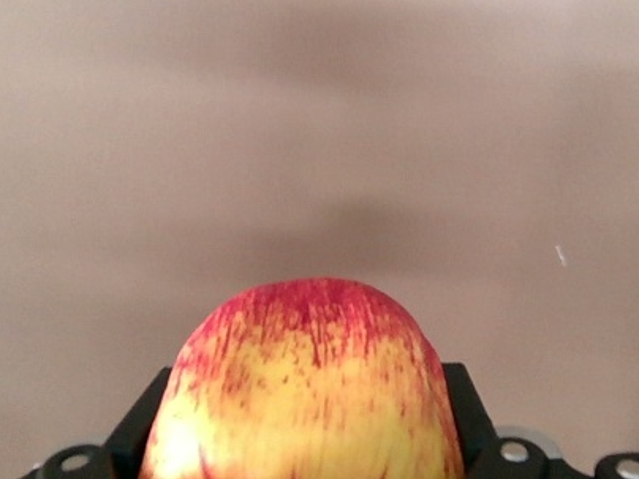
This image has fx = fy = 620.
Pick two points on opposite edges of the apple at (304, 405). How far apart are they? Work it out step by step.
True span ≈ 5.6 cm
Endpoints: (160, 405), (449, 405)
Span in pixels = 449 − 160 = 289 px
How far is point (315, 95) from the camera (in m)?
0.24
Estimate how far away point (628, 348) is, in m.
0.28
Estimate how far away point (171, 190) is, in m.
0.25
